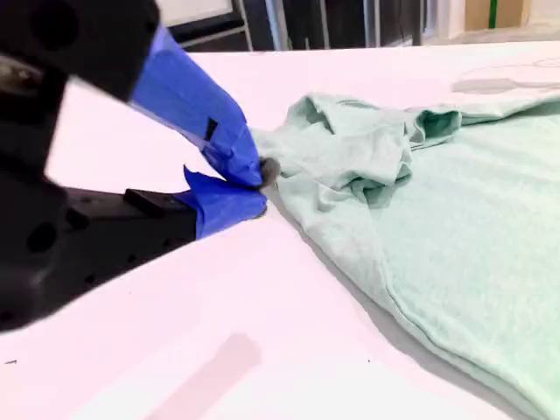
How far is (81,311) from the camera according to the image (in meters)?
0.147

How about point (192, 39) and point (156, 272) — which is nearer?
point (156, 272)

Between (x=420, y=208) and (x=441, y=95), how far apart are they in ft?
0.489

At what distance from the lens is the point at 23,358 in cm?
13.1

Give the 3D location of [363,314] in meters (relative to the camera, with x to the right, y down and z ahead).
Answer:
(0.027, 0.033, 0.115)

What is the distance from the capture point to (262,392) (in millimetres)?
100

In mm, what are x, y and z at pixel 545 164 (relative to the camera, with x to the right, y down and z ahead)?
(123, -24, 160)

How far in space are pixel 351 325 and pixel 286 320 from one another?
0.022m

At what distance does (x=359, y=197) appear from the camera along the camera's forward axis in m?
0.164

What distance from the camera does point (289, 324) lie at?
4.65 inches

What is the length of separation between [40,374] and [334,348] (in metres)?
0.106

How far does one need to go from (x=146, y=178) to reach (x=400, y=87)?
22.1 cm

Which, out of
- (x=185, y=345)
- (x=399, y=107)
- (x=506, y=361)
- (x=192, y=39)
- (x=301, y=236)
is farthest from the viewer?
(x=192, y=39)

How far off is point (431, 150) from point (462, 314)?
11.2 cm

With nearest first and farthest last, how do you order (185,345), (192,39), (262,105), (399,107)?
(185,345)
(399,107)
(262,105)
(192,39)

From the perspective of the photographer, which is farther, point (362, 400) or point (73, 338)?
point (73, 338)

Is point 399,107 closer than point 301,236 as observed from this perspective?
No

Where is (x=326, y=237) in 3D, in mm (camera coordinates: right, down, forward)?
(18, 9, 143)

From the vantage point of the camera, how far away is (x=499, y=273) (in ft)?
0.378

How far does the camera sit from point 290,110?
11.00 inches

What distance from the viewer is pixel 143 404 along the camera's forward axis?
0.105m

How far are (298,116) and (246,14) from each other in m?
1.469

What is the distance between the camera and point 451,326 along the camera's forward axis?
10.2 cm
